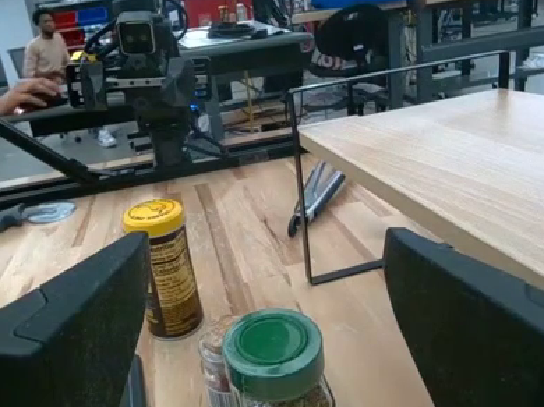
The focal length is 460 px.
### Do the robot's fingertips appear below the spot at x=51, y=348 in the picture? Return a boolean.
false

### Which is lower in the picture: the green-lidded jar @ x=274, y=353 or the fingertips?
the green-lidded jar @ x=274, y=353

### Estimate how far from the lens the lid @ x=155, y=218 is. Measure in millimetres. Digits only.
346

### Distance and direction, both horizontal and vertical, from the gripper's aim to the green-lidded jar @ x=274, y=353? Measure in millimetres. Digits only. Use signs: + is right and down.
[+8, +83]

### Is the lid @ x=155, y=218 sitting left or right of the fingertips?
left

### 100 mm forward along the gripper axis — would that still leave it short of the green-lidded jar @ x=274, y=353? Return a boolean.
false

